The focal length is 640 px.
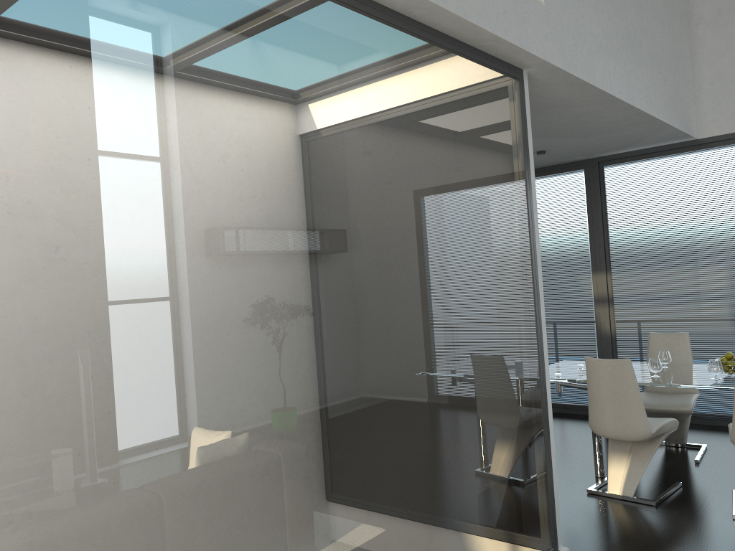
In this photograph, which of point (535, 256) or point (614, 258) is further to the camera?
point (614, 258)

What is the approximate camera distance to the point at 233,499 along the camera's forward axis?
188 cm

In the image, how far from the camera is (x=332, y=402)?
7.29 feet

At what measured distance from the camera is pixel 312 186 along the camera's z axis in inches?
87.0

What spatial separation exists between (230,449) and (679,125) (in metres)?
5.09

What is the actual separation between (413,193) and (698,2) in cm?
490

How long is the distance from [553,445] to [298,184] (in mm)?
2267

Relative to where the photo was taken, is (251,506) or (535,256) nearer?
(251,506)

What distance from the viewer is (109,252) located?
5.34ft

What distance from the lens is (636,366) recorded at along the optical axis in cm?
517

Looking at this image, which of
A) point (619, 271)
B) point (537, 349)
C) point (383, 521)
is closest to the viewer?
point (383, 521)

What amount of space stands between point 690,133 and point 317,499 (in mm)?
5221

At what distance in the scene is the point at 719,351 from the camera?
5969 mm

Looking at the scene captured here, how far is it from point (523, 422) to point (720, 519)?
159cm

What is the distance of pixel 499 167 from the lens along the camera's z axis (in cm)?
327

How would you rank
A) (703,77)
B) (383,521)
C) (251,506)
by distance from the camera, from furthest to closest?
(703,77) > (383,521) > (251,506)

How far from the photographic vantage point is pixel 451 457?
277cm

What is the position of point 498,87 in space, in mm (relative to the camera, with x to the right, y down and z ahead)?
(682, -980, 3312)

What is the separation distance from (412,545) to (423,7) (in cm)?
218

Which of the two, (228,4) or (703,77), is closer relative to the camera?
(228,4)

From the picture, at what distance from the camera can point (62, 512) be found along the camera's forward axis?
1501mm

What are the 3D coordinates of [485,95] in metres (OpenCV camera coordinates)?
(0.59, -0.90, 3.20)

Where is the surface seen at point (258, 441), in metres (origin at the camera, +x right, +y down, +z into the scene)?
(-0.34, 0.51, 1.96)
